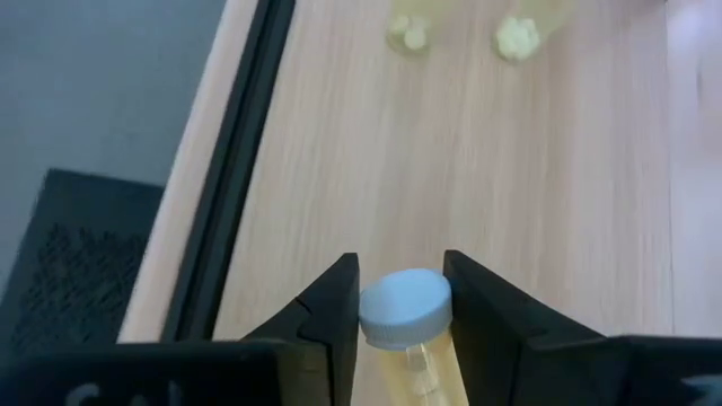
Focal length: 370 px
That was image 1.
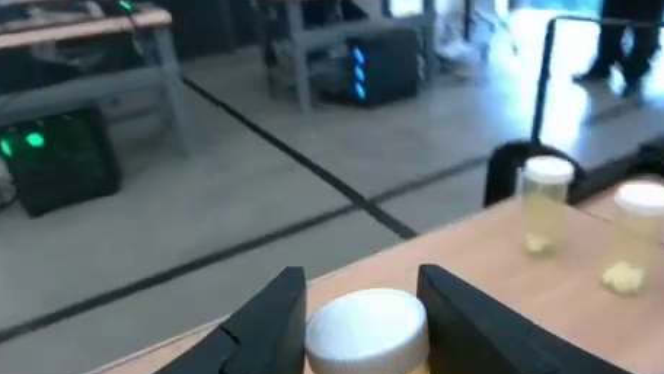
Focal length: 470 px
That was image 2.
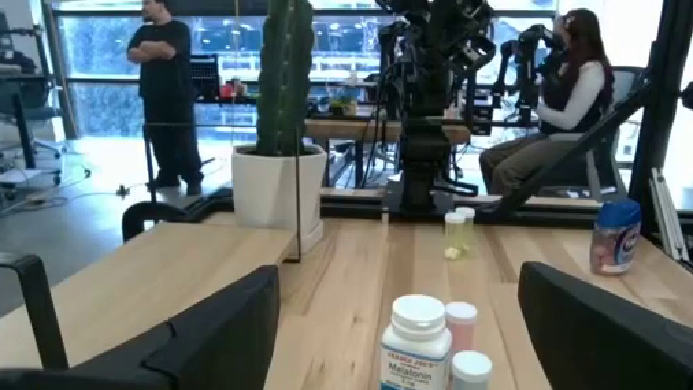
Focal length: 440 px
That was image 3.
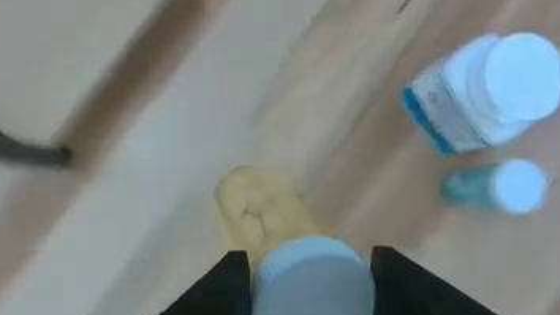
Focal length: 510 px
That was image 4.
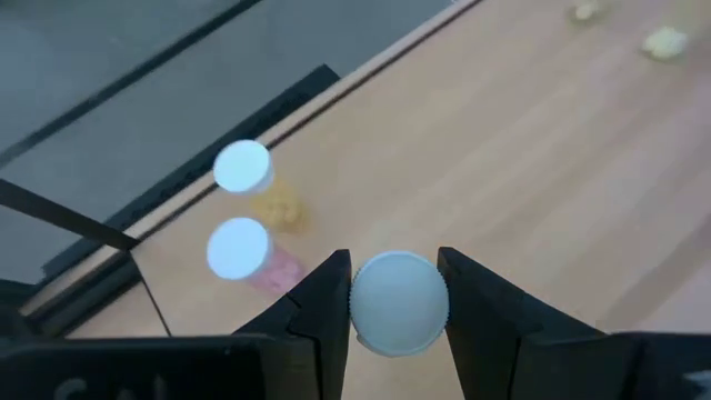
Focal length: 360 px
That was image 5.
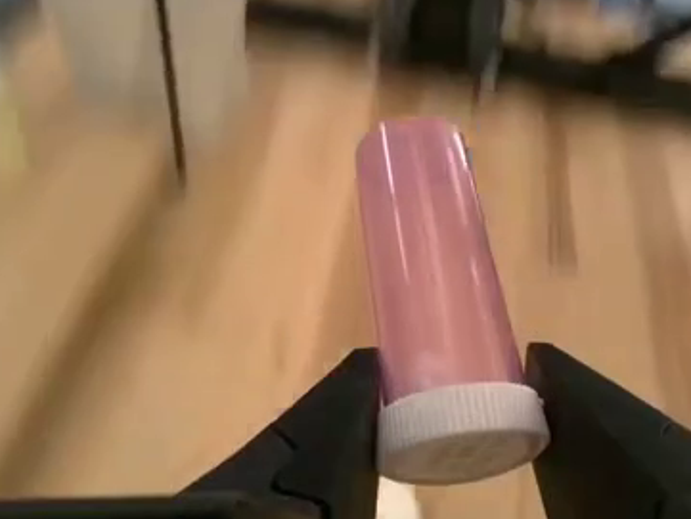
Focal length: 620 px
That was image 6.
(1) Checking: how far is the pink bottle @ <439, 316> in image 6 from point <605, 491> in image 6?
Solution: 3.4 centimetres
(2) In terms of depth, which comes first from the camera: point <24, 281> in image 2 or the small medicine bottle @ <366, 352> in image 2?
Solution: The small medicine bottle @ <366, 352> in image 2
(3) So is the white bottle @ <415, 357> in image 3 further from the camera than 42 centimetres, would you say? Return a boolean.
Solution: False
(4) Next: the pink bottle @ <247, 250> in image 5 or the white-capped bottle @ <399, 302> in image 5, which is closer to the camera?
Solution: The white-capped bottle
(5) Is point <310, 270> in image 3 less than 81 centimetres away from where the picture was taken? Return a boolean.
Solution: True
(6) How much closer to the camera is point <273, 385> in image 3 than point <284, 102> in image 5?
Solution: 29.1 centimetres
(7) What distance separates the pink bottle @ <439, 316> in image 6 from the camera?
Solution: 9.3 centimetres
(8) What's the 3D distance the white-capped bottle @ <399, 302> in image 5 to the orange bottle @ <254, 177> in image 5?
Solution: 9.3 centimetres
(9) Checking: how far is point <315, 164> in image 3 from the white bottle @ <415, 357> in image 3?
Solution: 35.2 centimetres
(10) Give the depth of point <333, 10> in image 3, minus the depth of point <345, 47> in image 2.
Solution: 73.0 centimetres
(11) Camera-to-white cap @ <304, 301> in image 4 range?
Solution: 9.8 centimetres
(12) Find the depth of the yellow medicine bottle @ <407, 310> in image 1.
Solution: 9.1 centimetres
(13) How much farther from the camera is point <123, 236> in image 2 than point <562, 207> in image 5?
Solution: 193.1 centimetres
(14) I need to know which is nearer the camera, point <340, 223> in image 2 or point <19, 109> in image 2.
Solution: Point <340, 223> in image 2
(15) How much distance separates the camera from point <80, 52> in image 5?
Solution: 165.7 centimetres
